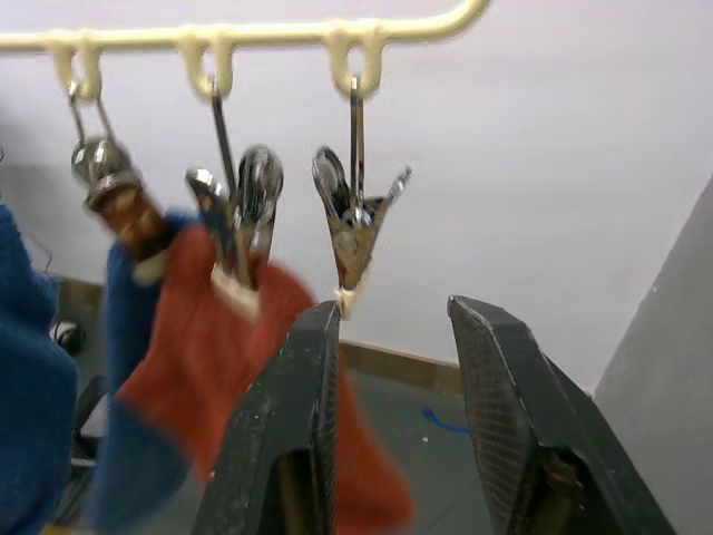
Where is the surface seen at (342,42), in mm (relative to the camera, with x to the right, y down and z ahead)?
(-5, -82, 160)

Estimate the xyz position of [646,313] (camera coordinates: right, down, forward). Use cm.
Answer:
(54.3, 9.1, 79.6)

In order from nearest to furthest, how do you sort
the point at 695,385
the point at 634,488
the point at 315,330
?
1. the point at 634,488
2. the point at 315,330
3. the point at 695,385

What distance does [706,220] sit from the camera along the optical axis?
655 mm

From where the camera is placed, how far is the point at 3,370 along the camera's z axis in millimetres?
215

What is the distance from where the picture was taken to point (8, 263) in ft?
0.691

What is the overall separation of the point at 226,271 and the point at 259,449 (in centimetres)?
10.0

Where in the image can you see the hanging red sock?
(240, 334)

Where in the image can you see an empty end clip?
[351,227]

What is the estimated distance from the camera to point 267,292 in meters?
0.150

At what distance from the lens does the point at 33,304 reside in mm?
230

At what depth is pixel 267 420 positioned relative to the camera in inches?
2.54

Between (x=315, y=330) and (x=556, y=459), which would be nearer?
(x=556, y=459)

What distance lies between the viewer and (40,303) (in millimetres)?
233

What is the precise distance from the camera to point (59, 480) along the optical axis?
264 millimetres

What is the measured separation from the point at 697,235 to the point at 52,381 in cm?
84.0

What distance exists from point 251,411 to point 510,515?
0.145ft

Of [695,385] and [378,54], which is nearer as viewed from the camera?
[378,54]
